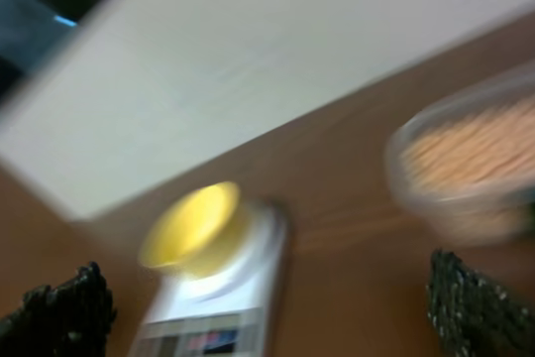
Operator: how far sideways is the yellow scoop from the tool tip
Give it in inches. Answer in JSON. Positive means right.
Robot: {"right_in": -3.6}
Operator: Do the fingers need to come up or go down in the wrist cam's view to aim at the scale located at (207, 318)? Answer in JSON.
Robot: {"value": "down"}
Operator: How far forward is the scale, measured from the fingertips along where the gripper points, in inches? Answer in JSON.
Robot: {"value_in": 5.9}
